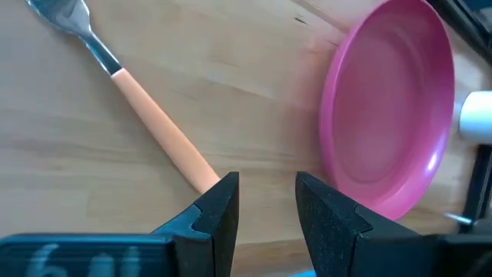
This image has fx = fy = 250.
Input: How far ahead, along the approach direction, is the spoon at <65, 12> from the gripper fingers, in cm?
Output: Approx. 6.0 cm.
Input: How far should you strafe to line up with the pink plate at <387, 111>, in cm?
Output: Should be 16.3 cm right.
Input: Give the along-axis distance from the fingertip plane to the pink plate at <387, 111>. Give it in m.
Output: Looks like 0.208 m.
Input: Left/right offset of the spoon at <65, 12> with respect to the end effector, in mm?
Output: 114 mm left, more or less.
